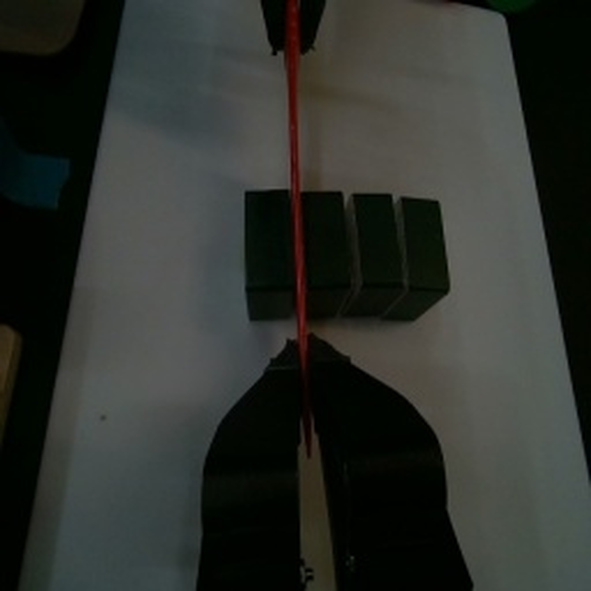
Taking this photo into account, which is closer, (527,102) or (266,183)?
(266,183)

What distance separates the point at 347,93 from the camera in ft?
0.703

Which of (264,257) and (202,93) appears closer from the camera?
(264,257)

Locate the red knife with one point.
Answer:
(292,165)

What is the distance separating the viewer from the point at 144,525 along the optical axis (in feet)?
0.457

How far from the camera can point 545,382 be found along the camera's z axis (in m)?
0.177

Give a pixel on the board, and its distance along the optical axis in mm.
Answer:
(165, 349), 159 mm

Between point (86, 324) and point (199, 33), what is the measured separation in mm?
144

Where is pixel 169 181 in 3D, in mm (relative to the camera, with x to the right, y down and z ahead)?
(-66, -45, 184)

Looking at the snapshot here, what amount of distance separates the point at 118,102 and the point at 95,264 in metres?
0.073

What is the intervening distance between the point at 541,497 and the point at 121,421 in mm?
188

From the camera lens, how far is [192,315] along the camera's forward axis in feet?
0.542

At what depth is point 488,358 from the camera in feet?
0.579

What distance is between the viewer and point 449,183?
20.4 centimetres

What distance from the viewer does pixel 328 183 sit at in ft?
0.638

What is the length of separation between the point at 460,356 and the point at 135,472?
153mm

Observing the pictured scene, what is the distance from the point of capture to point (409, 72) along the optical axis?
0.225 metres

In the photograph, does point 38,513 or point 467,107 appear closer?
point 38,513

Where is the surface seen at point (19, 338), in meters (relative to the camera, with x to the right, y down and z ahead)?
(-0.121, 0.014, 0.153)
